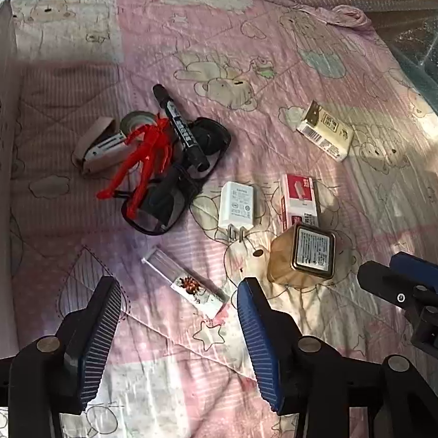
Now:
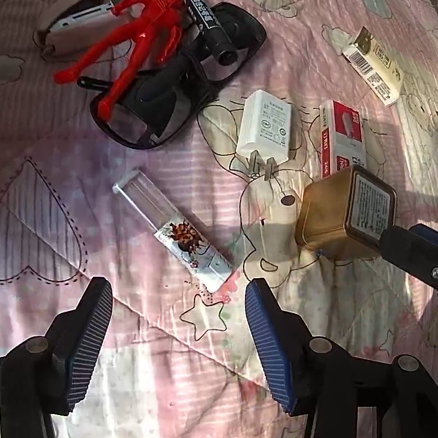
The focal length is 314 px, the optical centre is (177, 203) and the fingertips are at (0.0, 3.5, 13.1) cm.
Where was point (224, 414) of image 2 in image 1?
[231, 401]
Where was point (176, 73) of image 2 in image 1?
[172, 180]
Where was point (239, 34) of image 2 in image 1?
[211, 143]
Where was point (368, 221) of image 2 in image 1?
[311, 258]
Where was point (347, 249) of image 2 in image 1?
[308, 279]
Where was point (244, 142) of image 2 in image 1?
[222, 219]
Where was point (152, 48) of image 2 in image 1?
[154, 165]
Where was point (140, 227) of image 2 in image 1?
[161, 282]
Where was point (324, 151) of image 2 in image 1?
[283, 213]
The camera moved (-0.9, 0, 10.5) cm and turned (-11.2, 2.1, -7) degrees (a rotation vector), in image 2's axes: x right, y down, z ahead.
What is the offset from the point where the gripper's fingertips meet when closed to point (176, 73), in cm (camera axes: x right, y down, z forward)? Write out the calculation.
In image 1: (172, 180)
Lens distortion: too large to triangulate
Estimated depth ≈ 17.2 cm
Right of the camera ≈ -0.1 cm
Down from the camera ≈ -7.6 cm
From the fingertips = (right, down, depth) - fingertips = (-0.1, -7.6, 17.2) - (0.0, 3.5, 13.1) = (-0.1, -11.1, 4.1) cm
Would closing now pinch that exact spot? no
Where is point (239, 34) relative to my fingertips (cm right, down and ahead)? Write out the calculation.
In image 1: (211, 143)
Lens distortion: too large to triangulate
Estimated depth ≈ 19.4 cm
Right of the camera ≈ 4.3 cm
Down from the camera ≈ -11.8 cm
From the fingertips = (right, down, depth) - fingertips = (4.3, -11.8, 19.4) - (0.0, 3.5, 13.1) = (4.3, -15.3, 6.3) cm
Would closing now pinch that exact spot? no
